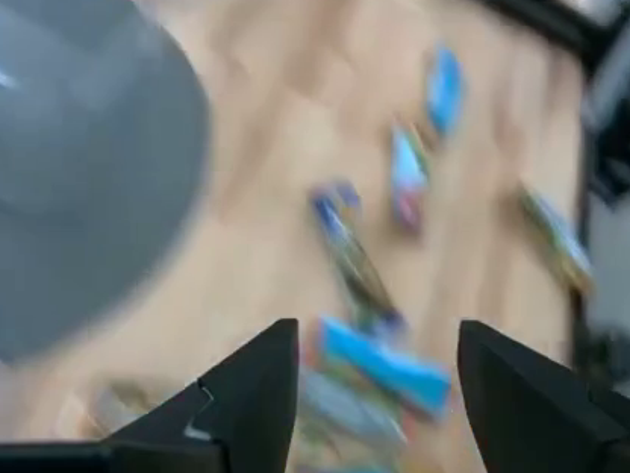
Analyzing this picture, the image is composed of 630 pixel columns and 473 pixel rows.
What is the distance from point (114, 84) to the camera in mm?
407

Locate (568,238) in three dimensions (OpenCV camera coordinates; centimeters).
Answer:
(25.6, 0.2, 48.3)

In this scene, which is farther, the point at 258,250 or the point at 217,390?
the point at 258,250

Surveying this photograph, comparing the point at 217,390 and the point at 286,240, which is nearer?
the point at 217,390

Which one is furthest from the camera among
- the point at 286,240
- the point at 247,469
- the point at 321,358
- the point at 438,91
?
the point at 438,91

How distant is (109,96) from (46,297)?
171mm

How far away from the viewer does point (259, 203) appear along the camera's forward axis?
40.3 centimetres

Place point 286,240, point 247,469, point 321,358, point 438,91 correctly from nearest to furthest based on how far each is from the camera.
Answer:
point 247,469
point 321,358
point 286,240
point 438,91

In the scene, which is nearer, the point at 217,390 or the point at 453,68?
the point at 217,390

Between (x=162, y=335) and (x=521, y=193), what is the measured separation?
0.376 meters

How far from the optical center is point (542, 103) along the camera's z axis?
1.923 ft

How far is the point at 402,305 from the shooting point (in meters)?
0.404

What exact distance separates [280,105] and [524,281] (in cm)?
28.1

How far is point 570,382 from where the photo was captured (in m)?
0.072

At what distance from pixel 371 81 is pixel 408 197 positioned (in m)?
0.145

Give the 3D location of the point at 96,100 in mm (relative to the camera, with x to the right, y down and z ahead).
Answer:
(-171, -106, 395)

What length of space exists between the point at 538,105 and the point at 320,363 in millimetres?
437

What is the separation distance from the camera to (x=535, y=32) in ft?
2.128

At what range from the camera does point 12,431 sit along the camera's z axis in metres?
0.287

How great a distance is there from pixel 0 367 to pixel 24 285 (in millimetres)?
53

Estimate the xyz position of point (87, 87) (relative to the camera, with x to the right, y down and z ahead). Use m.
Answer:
(-0.180, -0.118, 0.397)

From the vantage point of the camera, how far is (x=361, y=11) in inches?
21.68

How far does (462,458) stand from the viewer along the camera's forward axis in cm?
36.4
